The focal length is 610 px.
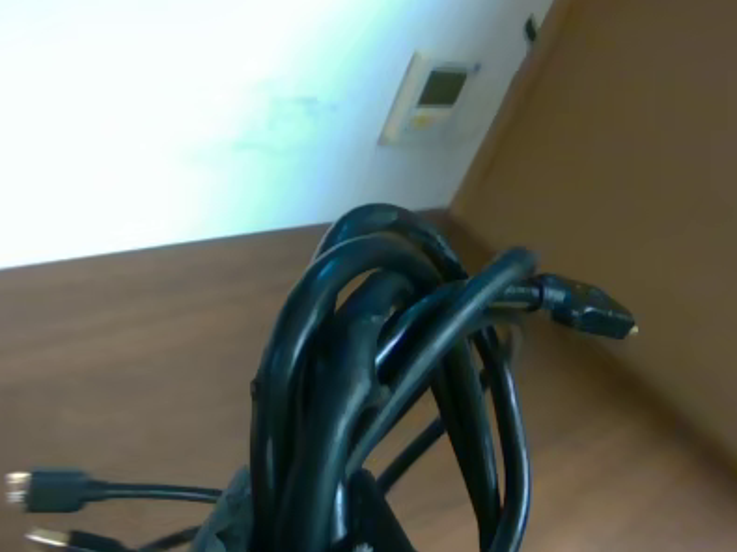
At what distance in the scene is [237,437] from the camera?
0.540m

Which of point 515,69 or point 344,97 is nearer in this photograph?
point 344,97

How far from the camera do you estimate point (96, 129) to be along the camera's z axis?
1.824 ft

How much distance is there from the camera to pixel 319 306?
0.273ft

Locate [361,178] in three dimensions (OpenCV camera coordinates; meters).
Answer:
(-0.013, -0.138, 0.863)

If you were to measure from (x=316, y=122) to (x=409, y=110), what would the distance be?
0.147 meters

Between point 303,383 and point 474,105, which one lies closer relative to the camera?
point 303,383

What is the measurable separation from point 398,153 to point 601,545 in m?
0.550

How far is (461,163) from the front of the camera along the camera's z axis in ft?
3.302

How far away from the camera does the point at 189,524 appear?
1.506 ft

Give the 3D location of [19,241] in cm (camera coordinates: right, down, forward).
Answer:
(-35.0, -3.5, 57.8)

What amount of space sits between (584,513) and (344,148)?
0.510 meters

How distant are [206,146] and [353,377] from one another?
2.042ft

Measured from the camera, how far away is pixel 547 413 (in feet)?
2.399

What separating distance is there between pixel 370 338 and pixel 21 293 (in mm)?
598

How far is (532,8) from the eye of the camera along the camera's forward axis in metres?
0.860

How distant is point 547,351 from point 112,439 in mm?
569

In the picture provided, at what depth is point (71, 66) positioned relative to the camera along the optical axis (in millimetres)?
504

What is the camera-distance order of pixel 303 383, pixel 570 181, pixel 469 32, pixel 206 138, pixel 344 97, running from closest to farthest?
1. pixel 303 383
2. pixel 206 138
3. pixel 344 97
4. pixel 469 32
5. pixel 570 181

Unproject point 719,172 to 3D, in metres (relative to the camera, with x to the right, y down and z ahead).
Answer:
(0.427, -0.126, 0.777)

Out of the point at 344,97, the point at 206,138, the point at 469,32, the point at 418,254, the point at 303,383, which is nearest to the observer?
the point at 303,383

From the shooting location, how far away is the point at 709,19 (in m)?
0.763

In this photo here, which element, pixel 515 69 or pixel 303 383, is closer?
pixel 303 383
